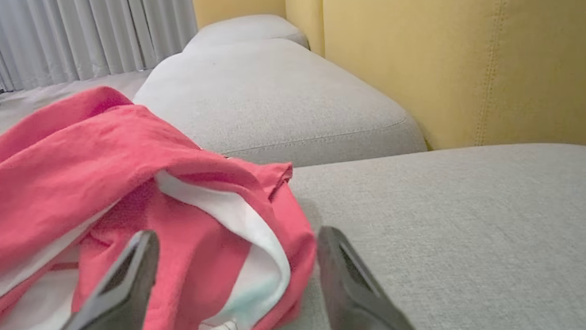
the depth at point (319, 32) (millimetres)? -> 1678 millimetres, roughly.
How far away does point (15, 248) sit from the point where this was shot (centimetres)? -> Estimated at 16.6 centimetres.
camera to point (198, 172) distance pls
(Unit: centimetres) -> 19.5 centimetres or so.
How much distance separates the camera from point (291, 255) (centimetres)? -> Close to 21.4 centimetres.
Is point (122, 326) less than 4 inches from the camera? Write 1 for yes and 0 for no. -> 1
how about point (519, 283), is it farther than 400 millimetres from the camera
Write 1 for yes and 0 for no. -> 0
